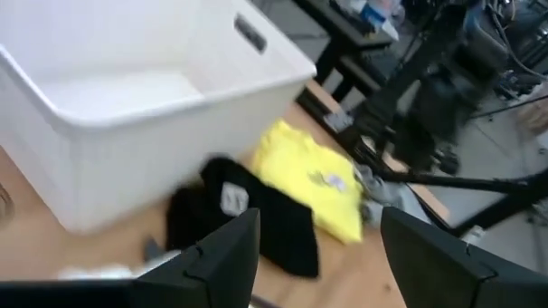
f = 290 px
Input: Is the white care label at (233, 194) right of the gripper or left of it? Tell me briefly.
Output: Should be left.
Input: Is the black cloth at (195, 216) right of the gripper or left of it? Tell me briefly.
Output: Should be left.
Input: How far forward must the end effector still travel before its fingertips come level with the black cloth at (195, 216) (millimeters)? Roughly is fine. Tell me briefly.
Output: 273 mm along the approach axis.
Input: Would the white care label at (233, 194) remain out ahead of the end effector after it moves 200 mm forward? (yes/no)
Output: yes
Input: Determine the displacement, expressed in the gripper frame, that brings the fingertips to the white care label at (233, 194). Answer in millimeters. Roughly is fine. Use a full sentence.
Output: The gripper should go 98 mm to the left, 133 mm down and 300 mm forward.
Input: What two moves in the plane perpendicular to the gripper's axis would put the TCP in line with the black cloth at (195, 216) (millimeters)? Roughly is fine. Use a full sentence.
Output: Move the gripper 149 mm to the left and 155 mm down.
